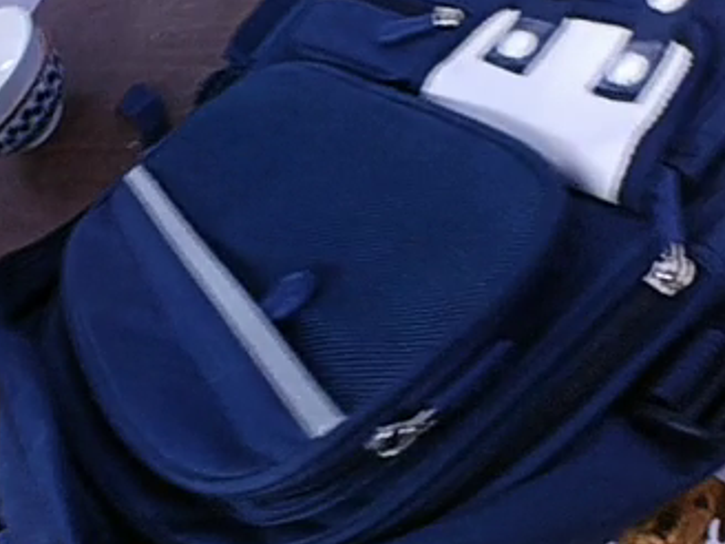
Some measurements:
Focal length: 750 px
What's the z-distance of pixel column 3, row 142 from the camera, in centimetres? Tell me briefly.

The range from the camera to pixel column 3, row 142 is 51.9 centimetres.

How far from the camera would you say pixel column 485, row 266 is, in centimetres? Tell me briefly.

The camera is separated from pixel column 485, row 266 by 21.0 centimetres.

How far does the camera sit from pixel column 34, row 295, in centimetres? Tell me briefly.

Looking through the camera, pixel column 34, row 295 is about 32.8 centimetres away.

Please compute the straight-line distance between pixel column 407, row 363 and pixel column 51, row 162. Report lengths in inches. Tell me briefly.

The straight-line distance between pixel column 407, row 363 and pixel column 51, row 162 is 17.5 inches.

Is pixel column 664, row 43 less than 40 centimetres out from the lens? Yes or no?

Yes

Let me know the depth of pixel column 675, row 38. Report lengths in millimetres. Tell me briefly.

In this image, the depth of pixel column 675, row 38 is roughly 227 millimetres.

